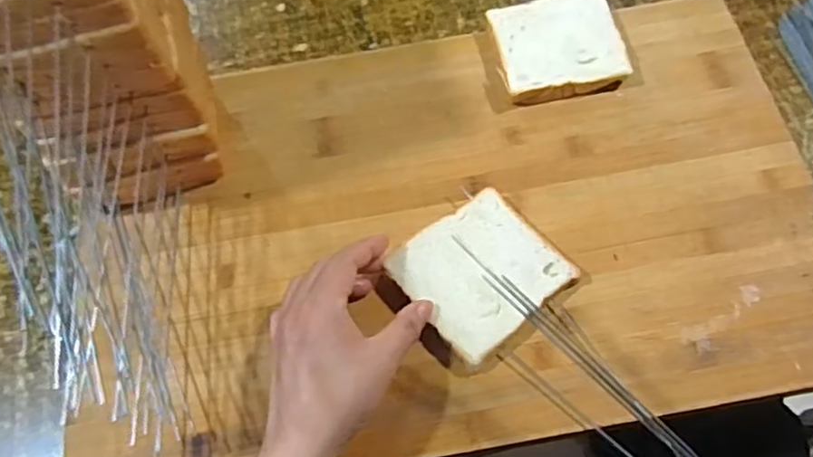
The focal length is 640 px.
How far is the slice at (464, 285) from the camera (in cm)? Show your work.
Endpoints: (536, 229), (424, 346)
Actual span ≈ 11.1 cm
Span in the image = √((536 - 424)² + (346 - 229)²) = 162 px
Distance from the camera = focal length × actual span / span in the image = 640 × 11.1 / 162 = 43.9 cm
